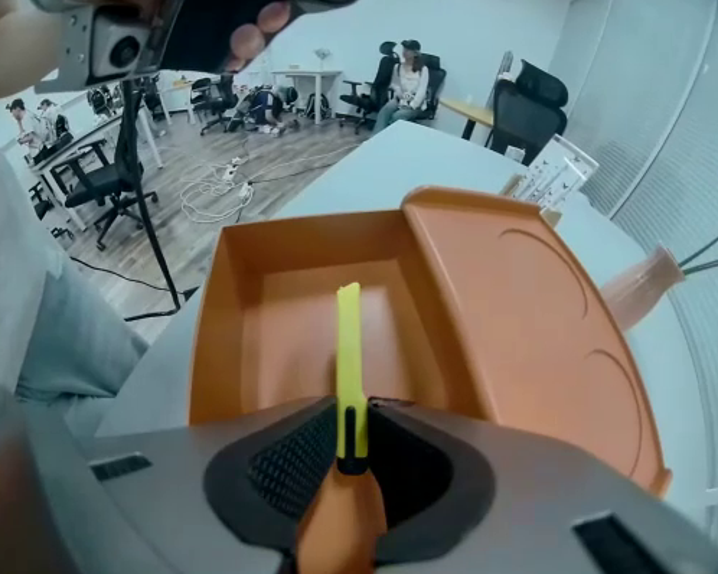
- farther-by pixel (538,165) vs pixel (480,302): 0.141 meters.
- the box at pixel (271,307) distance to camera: 0.158 meters.
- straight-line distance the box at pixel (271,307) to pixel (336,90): 3.857 meters.
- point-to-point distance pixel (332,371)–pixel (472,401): 0.086 meters.
